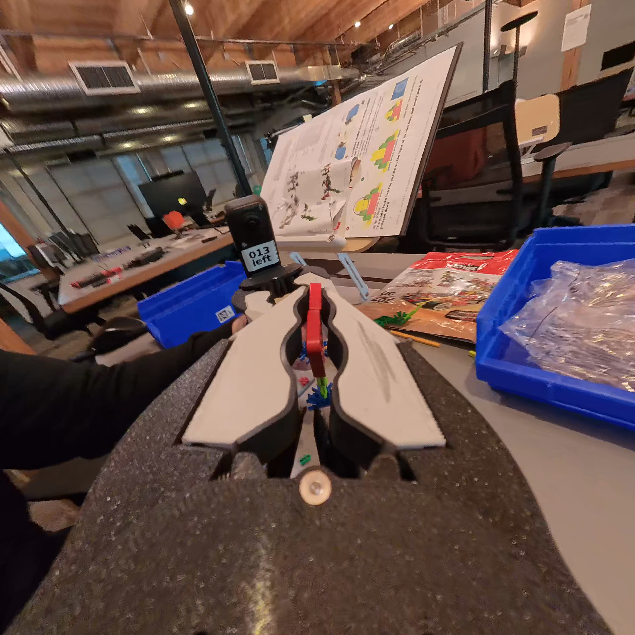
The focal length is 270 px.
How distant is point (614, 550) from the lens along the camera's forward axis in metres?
0.187

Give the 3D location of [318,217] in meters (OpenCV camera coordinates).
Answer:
(0.001, -0.180, 0.479)

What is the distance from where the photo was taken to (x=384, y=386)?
78mm

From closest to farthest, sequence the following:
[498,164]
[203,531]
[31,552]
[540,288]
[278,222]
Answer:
[203,531]
[31,552]
[540,288]
[278,222]
[498,164]

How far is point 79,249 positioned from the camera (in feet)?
12.178

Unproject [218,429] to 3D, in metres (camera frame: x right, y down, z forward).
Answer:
(-0.025, 0.028, 0.066)

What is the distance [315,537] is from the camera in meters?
0.045

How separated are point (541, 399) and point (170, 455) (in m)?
0.356

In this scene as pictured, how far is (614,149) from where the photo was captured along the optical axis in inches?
49.81

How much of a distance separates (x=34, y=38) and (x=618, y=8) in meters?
7.848

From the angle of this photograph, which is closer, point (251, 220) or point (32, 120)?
point (251, 220)

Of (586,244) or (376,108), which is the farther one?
(376,108)

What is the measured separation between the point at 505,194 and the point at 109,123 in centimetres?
622.4

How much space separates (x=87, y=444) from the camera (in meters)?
0.352

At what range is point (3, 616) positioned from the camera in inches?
8.84

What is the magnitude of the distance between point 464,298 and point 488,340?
0.195m

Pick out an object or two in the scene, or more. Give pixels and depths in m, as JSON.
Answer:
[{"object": "toy package", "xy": [446, 295], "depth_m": 0.510}, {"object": "stand", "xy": [360, 154], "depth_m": 0.459}, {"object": "red rod", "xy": [314, 329], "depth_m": 0.119}, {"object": "grey table", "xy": [569, 486], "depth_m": 0.224}, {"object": "blue connector", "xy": [319, 397], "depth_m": 0.161}]

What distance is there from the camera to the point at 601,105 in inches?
67.49
